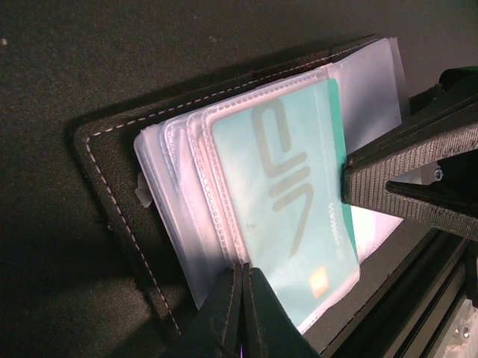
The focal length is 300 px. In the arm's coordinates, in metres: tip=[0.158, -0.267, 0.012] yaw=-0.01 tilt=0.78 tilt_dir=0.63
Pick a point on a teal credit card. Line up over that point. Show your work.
Teal credit card: at (287, 201)
Going straight down, the gripper lands at: (223, 274)
Error right in the picture ≈ 0.017 m
Error up in the picture ≈ 0.026 m
Picture right, in the arm's axes = (cos(yaw), sin(yaw)) = (cos(-0.01), sin(-0.01)) = (1.000, -0.010)
Picture up, in the arm's axes = (-sin(yaw), cos(yaw)) = (0.010, 1.000)
Move = error right × picture right + error up × picture up = 0.017 × (1.000, -0.010) + 0.026 × (0.010, 1.000) = (0.017, 0.026) m
Goal = tip + move = (0.158, -0.267) + (0.017, 0.026) = (0.175, -0.241) m
Length of the move = √(0.017² + 0.026²) = 0.031 m
Lined up before moving (within 0.02 m)? 0.031 ≥ 0.02, so no
